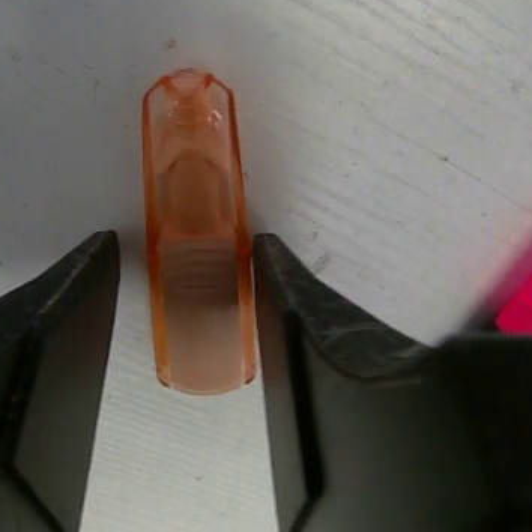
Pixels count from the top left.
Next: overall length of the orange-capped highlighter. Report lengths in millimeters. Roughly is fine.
81
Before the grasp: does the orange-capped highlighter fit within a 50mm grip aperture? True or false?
true
